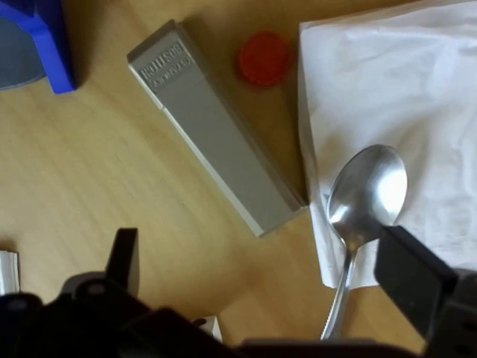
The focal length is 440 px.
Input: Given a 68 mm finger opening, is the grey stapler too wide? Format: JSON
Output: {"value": false}
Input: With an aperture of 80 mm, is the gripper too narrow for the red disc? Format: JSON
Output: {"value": false}
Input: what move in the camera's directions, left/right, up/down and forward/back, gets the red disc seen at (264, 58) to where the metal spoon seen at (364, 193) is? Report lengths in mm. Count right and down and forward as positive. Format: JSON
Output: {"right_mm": 53, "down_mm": 81, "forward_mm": -18}
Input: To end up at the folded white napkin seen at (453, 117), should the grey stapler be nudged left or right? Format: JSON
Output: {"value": "right"}
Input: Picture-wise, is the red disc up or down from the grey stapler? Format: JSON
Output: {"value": "up"}
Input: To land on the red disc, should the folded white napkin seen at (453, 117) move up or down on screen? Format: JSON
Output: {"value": "up"}
